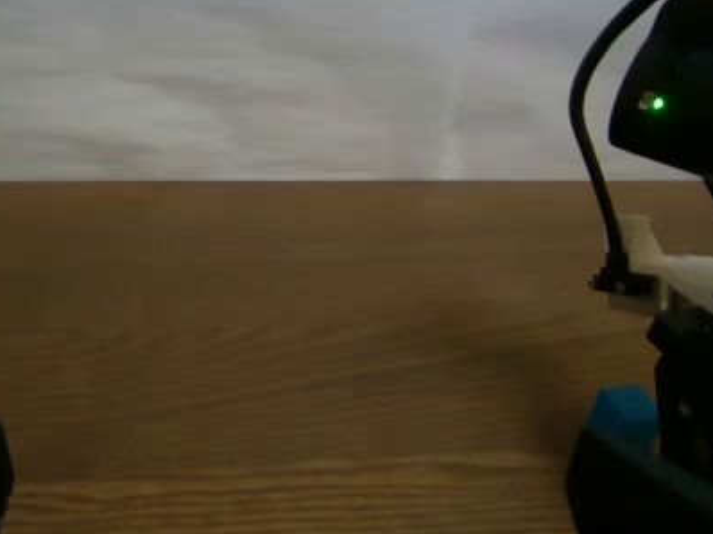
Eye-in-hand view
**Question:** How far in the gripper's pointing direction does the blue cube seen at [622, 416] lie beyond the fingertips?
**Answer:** About 18.5cm along the axis.

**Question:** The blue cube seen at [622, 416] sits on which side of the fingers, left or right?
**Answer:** Confirmed: right.

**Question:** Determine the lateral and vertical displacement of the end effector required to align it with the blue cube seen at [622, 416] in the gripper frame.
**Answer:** Shift 17.6cm right and 15.2cm down.

